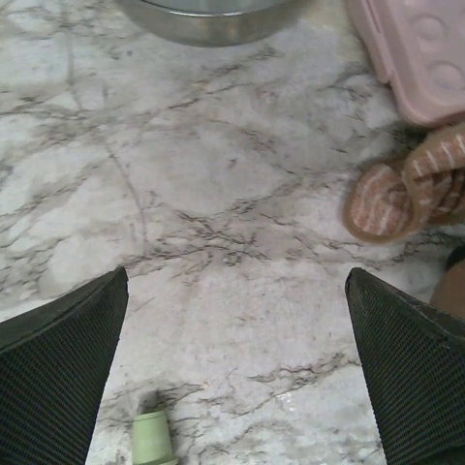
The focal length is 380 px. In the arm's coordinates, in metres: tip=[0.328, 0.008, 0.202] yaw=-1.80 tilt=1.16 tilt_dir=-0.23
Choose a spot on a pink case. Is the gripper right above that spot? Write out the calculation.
Pink case: at (449, 57)
Going straight down, the gripper lands at: (236, 317)
Error right in the picture ≈ 0.185 m
Error up in the picture ≈ 0.212 m
Picture right, in the arm's axes = (cos(yaw), sin(yaw)) = (cos(-1.80), sin(-1.80)) = (-0.227, -0.974)
Picture up, in the arm's axes = (-sin(yaw), cos(yaw)) = (0.974, -0.227)
Move = error right × picture right + error up × picture up = 0.185 × (-0.227, -0.974) + 0.212 × (0.974, -0.227) = (0.164, -0.228) m
New position = tip + move = (0.328, 0.008) + (0.164, -0.228) = (0.492, -0.220) m
Length of the move = √(0.164² + (-0.228)²) = 0.281 m
Lined up (within 0.02 m)? 0.281 ≥ 0.02, so no
